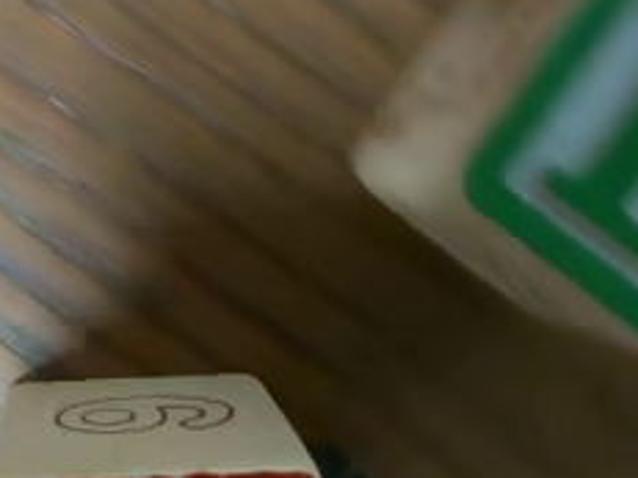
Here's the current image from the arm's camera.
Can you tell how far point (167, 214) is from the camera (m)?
Approximately 0.102 m.
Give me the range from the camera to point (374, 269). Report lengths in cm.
Approximately 10.9 cm.
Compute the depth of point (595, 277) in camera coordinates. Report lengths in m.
Approximately 0.081 m.
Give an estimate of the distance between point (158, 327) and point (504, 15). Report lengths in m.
Approximately 0.050 m.
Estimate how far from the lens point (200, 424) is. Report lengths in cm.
Approximately 8.9 cm.
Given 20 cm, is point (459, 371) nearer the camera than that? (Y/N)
Y.
